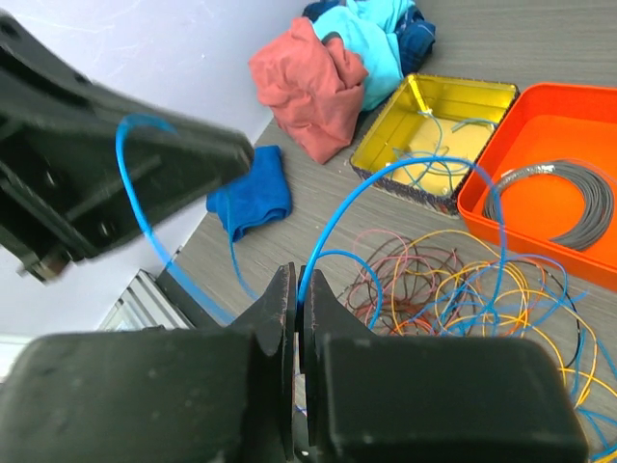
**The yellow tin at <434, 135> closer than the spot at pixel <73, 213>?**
No.

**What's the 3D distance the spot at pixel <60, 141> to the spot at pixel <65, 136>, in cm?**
0.3 cm.

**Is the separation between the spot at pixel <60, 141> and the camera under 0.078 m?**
No.

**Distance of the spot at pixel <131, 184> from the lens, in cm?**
16.2 cm.

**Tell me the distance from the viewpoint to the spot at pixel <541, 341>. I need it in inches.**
14.6 in.

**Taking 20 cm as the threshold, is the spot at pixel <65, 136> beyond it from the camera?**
No.

